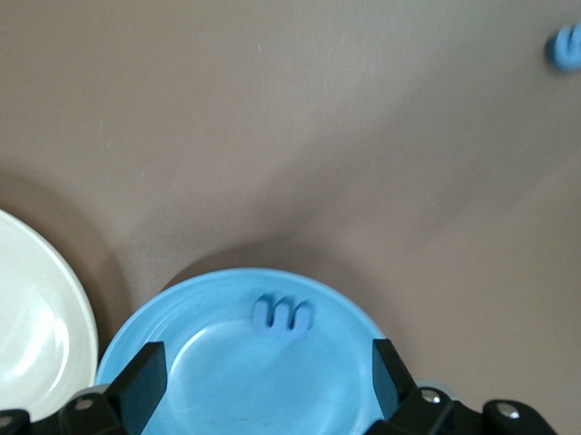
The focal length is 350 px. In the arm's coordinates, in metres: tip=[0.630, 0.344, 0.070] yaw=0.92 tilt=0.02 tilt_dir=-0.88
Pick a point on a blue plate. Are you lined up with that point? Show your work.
Blue plate: at (269, 348)
Spot straight below the gripper: (275, 295)
Error right in the image: about -0.005 m
Error up in the image: about -0.039 m
Image right, in the arm's axes = (cos(yaw), sin(yaw)) = (cos(0.92), sin(0.92)) = (0.606, 0.796)
Image up, in the arm's axes = (-sin(yaw), cos(yaw)) = (-0.796, 0.606)
Move = error right * image right + error up * image up = -0.005 * (0.606, 0.796) + (-0.039) * (-0.796, 0.606) = (0.028, -0.028) m
New position = tip + move = (0.630, 0.344) + (0.028, -0.028) = (0.658, 0.316) m
Length of the move = sqrt(0.028^2 + (-0.028)^2) = 0.040 m
Lined up (within 0.02 m)? 0.040 >= 0.02, so no
